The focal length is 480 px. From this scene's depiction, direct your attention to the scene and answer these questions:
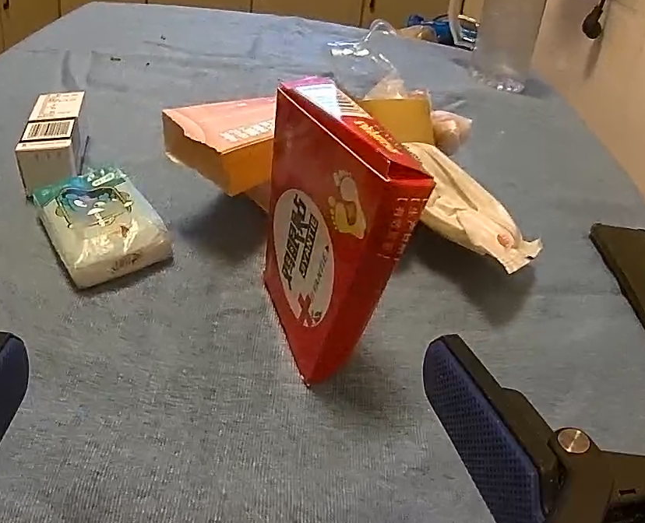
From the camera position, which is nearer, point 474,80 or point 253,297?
point 253,297

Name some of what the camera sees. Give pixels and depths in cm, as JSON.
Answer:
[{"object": "white carton", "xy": [51, 143], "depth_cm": 23.6}, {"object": "white wrapper", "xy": [470, 211], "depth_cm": 25.9}]

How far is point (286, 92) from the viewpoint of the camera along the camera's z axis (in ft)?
0.56

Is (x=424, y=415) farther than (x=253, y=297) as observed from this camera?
No

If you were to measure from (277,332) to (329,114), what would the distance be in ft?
0.35

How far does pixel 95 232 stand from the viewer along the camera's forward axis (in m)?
0.21

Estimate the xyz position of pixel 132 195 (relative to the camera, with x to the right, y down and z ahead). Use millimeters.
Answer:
(-104, -35, 244)

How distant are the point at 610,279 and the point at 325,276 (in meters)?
0.24

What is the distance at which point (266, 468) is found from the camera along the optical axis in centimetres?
17.0

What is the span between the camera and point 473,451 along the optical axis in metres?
0.09

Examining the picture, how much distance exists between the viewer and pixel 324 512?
6.33 inches

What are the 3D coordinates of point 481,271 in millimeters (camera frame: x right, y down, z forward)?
(98, 8, 281)

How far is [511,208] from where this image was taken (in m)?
0.34

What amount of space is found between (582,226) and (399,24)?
1301mm

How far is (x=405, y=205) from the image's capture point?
0.454 feet

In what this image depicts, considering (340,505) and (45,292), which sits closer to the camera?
(340,505)

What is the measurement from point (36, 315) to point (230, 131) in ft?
0.43

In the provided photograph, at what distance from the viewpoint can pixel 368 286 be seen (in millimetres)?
160
